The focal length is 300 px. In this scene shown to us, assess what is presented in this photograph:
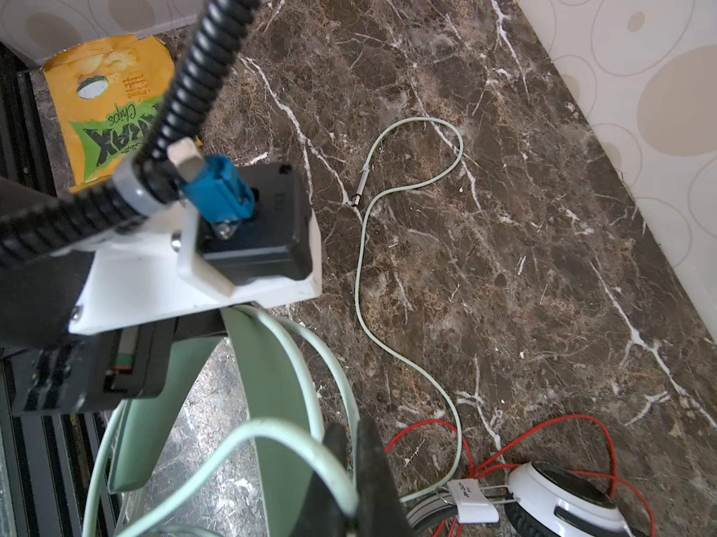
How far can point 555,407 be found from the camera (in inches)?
14.15

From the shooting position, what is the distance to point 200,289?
93 millimetres

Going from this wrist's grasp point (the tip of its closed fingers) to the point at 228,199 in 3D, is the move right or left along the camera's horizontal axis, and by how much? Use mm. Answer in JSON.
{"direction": "left", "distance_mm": 32}

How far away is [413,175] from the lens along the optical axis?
1.322ft

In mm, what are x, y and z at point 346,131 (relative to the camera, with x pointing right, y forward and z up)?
(-16, 408, 175)

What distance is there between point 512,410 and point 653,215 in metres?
0.314

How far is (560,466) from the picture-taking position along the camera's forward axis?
0.348 meters

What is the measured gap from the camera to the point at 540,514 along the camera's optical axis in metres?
0.268

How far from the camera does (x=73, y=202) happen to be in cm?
7.3

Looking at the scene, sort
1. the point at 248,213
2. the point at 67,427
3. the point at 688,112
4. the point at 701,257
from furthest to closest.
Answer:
the point at 701,257
the point at 688,112
the point at 67,427
the point at 248,213

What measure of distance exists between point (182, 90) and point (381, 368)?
12.89 inches

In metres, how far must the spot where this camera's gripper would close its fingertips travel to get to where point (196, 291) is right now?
0.067

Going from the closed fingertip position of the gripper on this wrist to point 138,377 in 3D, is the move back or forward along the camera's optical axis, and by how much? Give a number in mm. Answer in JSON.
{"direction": "forward", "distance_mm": 23}

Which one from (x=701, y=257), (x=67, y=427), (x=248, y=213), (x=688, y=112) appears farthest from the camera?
(x=701, y=257)

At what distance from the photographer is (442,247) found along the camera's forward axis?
15.22 inches

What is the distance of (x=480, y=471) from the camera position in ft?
1.113

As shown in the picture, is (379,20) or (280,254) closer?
(280,254)

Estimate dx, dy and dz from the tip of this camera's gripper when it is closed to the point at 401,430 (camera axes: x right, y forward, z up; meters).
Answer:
(0.051, 0.246, -0.121)

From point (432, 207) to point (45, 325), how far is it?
0.370 m

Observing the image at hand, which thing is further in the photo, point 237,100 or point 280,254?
point 237,100

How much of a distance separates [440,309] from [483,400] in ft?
0.354

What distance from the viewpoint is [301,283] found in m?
0.109

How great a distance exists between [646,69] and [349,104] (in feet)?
1.185

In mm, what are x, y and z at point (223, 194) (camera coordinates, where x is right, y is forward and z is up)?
(-36, 79, 18)

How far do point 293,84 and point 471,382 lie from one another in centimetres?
43.2

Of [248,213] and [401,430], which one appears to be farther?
[401,430]

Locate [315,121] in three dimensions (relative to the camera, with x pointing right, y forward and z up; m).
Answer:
(-0.059, 0.407, 0.188)
